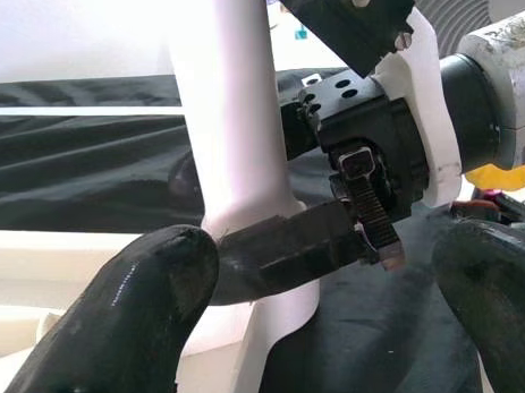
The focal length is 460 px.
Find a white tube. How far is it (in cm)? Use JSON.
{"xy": [220, 43], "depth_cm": 15.8}
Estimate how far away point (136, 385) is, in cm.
6.3
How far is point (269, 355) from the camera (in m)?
0.218
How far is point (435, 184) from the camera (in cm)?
16.8
